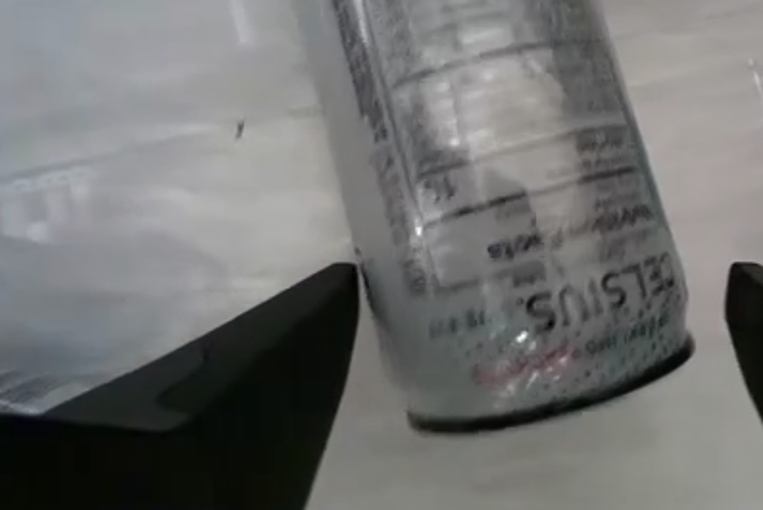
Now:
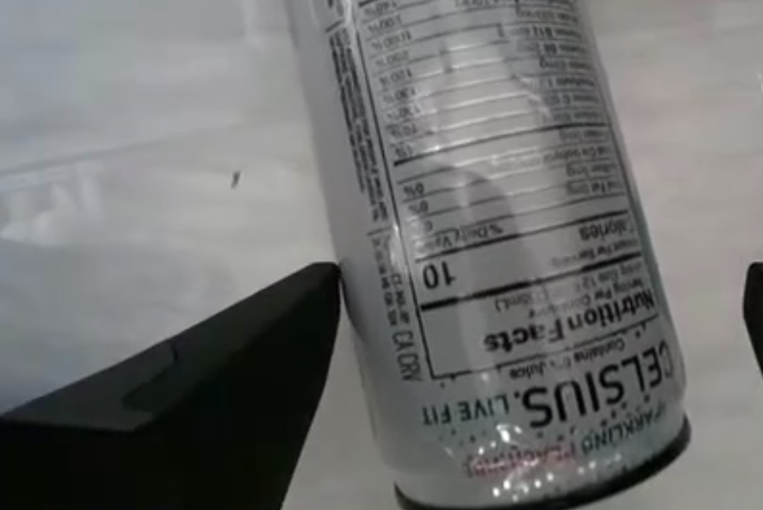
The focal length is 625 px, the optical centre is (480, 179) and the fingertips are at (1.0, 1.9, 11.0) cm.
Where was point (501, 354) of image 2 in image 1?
[503, 262]
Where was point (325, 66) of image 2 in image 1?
[323, 2]
